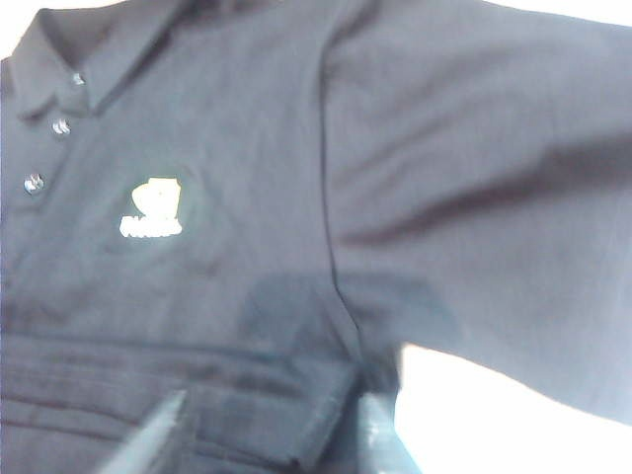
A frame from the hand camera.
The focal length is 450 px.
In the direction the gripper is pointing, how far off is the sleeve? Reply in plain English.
0.133 m more.
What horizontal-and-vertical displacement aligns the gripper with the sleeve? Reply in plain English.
Needs 0.075 m right and 0.014 m up to point at the sleeve.
